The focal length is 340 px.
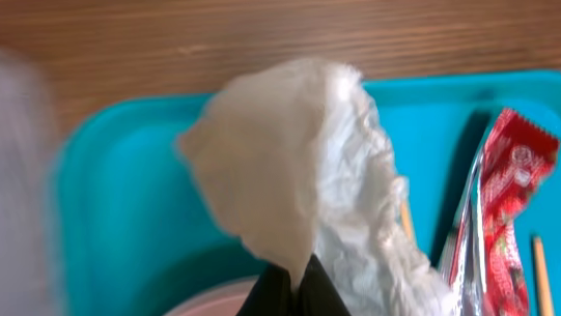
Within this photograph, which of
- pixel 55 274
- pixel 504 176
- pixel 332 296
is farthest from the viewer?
pixel 55 274

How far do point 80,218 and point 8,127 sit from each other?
0.191 ft

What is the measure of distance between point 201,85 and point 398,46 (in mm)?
115

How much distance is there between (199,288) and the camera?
0.195 meters

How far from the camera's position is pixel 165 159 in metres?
0.188

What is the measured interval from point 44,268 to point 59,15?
0.441 ft

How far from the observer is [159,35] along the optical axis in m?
0.185

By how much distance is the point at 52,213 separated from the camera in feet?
0.581

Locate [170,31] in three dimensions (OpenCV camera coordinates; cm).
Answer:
(-6.0, -6.9, 18.5)

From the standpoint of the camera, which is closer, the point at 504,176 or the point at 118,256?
the point at 504,176

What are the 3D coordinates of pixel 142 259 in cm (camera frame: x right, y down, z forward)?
(-7.7, 5.7, 19.3)

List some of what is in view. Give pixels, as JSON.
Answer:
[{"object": "crumpled white tissue", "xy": [305, 168]}]

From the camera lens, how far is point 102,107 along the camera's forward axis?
18.7cm

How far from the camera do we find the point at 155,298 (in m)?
0.195

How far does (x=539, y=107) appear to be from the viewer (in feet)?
0.624

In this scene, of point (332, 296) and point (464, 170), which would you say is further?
point (464, 170)

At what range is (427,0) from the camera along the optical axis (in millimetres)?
188

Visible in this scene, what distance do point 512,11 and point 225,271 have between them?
22.8 centimetres
